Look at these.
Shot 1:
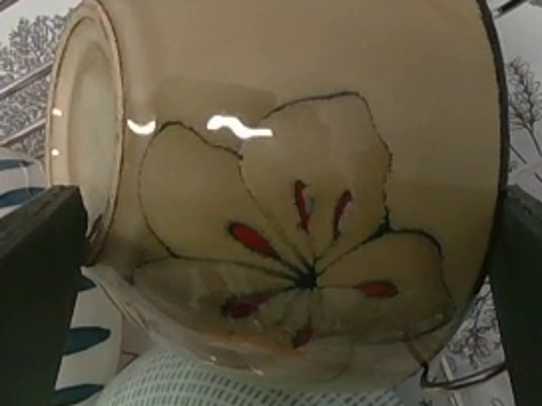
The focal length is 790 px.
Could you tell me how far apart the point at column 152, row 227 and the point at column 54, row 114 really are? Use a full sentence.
The estimated distance from the point at column 54, row 114 to the point at column 152, row 227 is 1.6 inches.
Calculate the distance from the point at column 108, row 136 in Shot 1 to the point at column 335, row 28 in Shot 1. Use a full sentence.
Going straight from the point at column 108, row 136 in Shot 1 to the point at column 335, row 28 in Shot 1 covers 1.8 inches.
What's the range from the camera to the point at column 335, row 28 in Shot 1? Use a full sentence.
The point at column 335, row 28 in Shot 1 appears at a camera distance of 5.0 inches.
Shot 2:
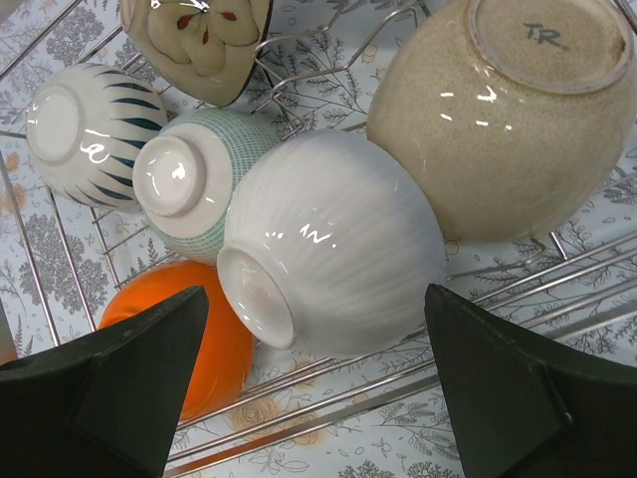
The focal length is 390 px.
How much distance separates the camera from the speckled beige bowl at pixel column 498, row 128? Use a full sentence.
The speckled beige bowl at pixel column 498, row 128 is at a depth of 5.5 inches.
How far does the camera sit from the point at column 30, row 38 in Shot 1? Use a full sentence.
Relative to the camera, the point at column 30, row 38 in Shot 1 sits at a depth of 11.8 inches.
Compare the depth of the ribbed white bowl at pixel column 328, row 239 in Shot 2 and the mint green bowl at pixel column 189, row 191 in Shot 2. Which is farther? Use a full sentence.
Between the mint green bowl at pixel column 189, row 191 in Shot 2 and the ribbed white bowl at pixel column 328, row 239 in Shot 2, the one that lies farther from the camera is the mint green bowl.
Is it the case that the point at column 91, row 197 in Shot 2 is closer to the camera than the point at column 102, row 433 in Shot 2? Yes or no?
no
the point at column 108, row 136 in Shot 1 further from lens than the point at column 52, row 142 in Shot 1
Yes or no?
no
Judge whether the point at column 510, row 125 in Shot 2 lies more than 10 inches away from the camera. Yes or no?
no
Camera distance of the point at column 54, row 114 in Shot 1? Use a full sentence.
The point at column 54, row 114 in Shot 1 appears at a camera distance of 6.3 inches.
